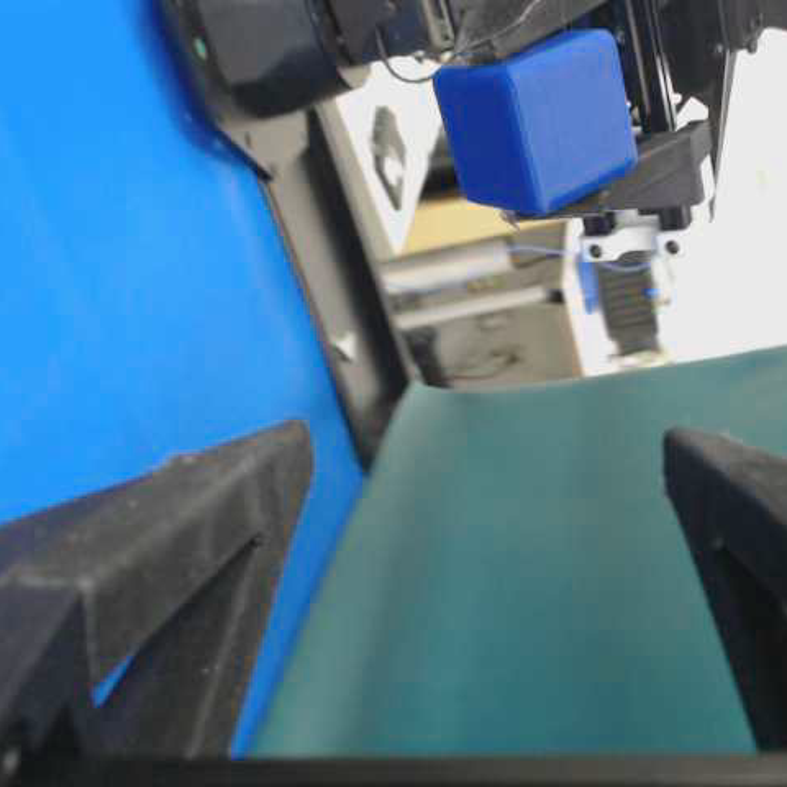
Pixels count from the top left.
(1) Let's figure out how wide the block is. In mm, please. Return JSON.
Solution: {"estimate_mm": 51}
